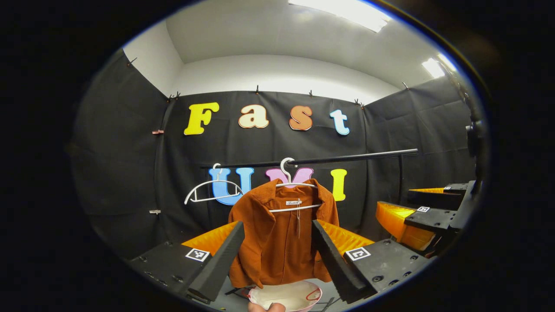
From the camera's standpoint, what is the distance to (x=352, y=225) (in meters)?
1.051

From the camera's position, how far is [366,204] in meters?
1.108

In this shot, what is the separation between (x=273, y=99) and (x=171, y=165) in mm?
1091

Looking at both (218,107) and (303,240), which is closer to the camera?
(303,240)

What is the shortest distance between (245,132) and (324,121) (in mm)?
691

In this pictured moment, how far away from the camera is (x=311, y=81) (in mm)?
1495

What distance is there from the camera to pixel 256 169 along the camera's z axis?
0.997 metres

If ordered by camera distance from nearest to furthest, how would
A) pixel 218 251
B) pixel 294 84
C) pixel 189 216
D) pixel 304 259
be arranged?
pixel 218 251, pixel 304 259, pixel 189 216, pixel 294 84

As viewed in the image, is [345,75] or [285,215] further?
[345,75]

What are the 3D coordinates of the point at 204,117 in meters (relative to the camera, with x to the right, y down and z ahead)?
(-0.612, -0.398, 1.014)

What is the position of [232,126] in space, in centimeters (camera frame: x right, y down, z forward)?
(-35.3, -29.1, 103.3)

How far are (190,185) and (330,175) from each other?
3.726 feet

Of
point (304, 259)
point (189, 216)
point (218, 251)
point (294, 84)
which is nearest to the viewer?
point (218, 251)

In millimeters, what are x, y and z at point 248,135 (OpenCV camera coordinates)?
(-220, -203, 1039)

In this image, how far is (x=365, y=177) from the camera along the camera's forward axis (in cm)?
112.9

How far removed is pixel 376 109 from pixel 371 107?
0.086m

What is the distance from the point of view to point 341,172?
1.088m

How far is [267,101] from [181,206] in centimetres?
124.0

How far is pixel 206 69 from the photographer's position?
4.517 feet

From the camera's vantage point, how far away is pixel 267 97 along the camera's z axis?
111.1 cm

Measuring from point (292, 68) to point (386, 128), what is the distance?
4.737 feet

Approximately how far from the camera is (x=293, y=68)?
1.493 metres
